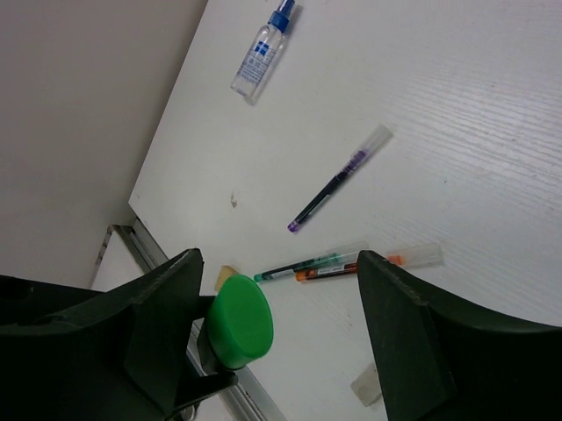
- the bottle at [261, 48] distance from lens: 42 centimeters
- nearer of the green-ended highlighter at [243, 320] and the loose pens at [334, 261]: the green-ended highlighter
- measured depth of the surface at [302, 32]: 41 centimeters
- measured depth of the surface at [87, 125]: 57 centimeters
